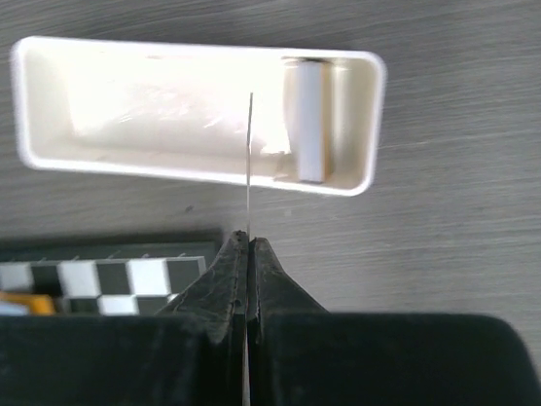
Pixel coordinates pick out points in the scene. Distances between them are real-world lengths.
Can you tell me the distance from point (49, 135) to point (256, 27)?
196mm

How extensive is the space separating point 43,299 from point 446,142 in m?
0.38

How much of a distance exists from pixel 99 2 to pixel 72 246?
22.3cm

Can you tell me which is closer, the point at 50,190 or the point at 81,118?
the point at 81,118

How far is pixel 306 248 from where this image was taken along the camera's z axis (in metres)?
0.38

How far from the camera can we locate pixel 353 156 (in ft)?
1.08

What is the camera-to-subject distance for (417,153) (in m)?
0.35

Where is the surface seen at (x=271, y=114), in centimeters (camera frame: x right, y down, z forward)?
(0.1, -7.5, 35.4)

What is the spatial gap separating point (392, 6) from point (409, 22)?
0.02 m

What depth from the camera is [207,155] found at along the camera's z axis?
1.215ft

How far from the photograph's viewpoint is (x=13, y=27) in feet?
1.19

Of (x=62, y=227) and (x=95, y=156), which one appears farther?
(x=62, y=227)

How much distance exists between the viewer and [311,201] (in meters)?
0.37

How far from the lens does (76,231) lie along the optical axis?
40.9 cm

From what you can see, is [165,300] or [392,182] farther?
[165,300]

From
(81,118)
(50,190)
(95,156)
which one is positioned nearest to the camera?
(95,156)

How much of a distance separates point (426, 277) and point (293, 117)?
0.604 feet

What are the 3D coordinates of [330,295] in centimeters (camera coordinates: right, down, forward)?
(5.5, 8.6, 39.3)

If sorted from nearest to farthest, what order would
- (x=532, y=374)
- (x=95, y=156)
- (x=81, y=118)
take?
(x=532, y=374) < (x=95, y=156) < (x=81, y=118)

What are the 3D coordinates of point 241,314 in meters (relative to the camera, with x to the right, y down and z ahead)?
(-0.005, 0.021, 0.078)

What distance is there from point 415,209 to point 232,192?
0.16 m

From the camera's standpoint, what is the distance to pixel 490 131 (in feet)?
1.10

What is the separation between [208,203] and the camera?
0.38 metres
